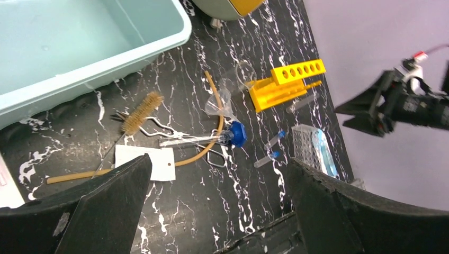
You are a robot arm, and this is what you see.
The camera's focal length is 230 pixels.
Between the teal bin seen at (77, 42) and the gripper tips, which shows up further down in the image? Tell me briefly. In the image, the gripper tips appear further down.
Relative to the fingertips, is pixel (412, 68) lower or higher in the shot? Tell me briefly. In the shot, pixel (412, 68) appears higher than the fingertips.
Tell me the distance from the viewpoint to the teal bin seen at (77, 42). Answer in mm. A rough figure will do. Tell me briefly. The teal bin sits 360 mm from the camera.
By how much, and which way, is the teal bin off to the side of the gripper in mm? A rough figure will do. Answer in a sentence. The horizontal offset in the image from the tool tip to the teal bin is 226 mm left.
